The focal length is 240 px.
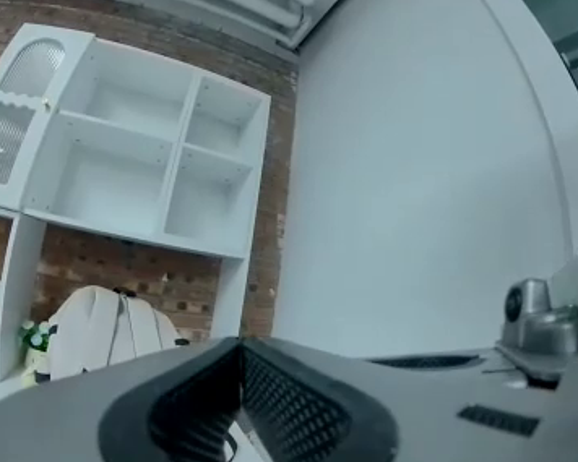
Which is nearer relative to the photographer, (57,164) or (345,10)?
(57,164)

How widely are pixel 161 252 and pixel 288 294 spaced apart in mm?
578

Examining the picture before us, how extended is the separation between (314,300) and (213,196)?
0.586 meters

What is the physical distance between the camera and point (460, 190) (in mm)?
568

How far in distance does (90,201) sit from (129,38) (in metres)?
0.919

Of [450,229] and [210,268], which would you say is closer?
[450,229]

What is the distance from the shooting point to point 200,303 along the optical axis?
0.968 m

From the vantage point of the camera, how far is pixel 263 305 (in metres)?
1.126

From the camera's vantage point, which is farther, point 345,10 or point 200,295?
point 345,10

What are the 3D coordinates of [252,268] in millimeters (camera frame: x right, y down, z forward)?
(-165, 174, 1114)

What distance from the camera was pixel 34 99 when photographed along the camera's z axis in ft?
1.390

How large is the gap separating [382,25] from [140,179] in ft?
3.951

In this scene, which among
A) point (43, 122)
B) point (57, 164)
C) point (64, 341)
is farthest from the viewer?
point (57, 164)

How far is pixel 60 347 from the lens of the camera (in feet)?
1.216

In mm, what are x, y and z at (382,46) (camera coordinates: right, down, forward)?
(408, -738, 845)

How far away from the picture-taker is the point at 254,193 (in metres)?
0.824

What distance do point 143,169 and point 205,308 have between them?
2.084 feet

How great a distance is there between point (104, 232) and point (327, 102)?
1099 mm

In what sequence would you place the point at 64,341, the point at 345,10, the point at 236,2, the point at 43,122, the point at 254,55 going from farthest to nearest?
the point at 254,55, the point at 345,10, the point at 236,2, the point at 43,122, the point at 64,341

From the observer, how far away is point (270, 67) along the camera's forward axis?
4.386 feet

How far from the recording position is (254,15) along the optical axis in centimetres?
109.7

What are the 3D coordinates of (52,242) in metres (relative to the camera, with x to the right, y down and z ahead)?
(-0.871, 0.054, 0.659)

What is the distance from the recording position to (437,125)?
639 mm
